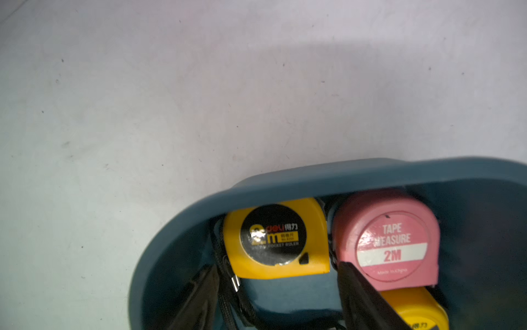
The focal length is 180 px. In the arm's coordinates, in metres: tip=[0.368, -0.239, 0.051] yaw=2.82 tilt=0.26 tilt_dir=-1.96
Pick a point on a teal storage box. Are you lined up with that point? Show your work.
Teal storage box: pixel (471, 273)
Going straight down, the gripper lands at: (269, 264)
Offset right in the image ~ 0.111 m
Offset up in the image ~ -0.007 m
Image right, in the arm's axes = (cos(yaw), sin(yaw)) = (cos(2.82), sin(2.82)) = (-0.949, 0.316)
Image up, in the arm's axes = (-sin(yaw), cos(yaw)) = (-0.316, -0.949)
Move = offset right * image right + offset up * image up = 0.111 * (-0.949, 0.316) + (-0.007) * (-0.316, -0.949) = (-0.103, 0.042) m
Goal = tip + move = (0.368, -0.239) + (-0.103, 0.042) = (0.265, -0.197) m
Distance to move = sqrt((-0.103)**2 + 0.042**2) = 0.111 m
Lined up (within 0.02 m)? 0.111 >= 0.02, so no
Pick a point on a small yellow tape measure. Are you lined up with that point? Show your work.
Small yellow tape measure: pixel (275, 236)
Going straight down, the gripper lands at: (269, 264)
Offset right in the image ~ 0.003 m
Offset up in the image ~ 0.015 m
Image right, in the arm's axes = (cos(yaw), sin(yaw)) = (cos(2.82), sin(2.82)) = (-0.949, 0.316)
Image up, in the arm's axes = (-sin(yaw), cos(yaw)) = (-0.316, -0.949)
Move = offset right * image right + offset up * image up = 0.003 * (-0.949, 0.316) + 0.015 * (-0.316, -0.949) = (-0.008, -0.013) m
Goal = tip + move = (0.368, -0.239) + (-0.008, -0.013) = (0.360, -0.252) m
Distance to move = sqrt((-0.008)**2 + (-0.013)**2) = 0.015 m
Lined up (within 0.02 m)? 0.015 < 0.02, so yes
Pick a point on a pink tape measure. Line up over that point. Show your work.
Pink tape measure: pixel (385, 231)
Going straight down, the gripper lands at: (269, 264)
Offset right in the image ~ 0.064 m
Offset up in the image ~ 0.013 m
Image right, in the arm's axes = (cos(yaw), sin(yaw)) = (cos(2.82), sin(2.82)) = (-0.949, 0.316)
Image up, in the arm's axes = (-sin(yaw), cos(yaw)) = (-0.316, -0.949)
Move = offset right * image right + offset up * image up = 0.064 * (-0.949, 0.316) + 0.013 * (-0.316, -0.949) = (-0.065, 0.008) m
Goal = tip + move = (0.368, -0.239) + (-0.065, 0.008) = (0.303, -0.231) m
Distance to move = sqrt((-0.065)**2 + 0.008**2) = 0.065 m
Lined up before moving (within 0.02 m)? 0.065 >= 0.02, so no
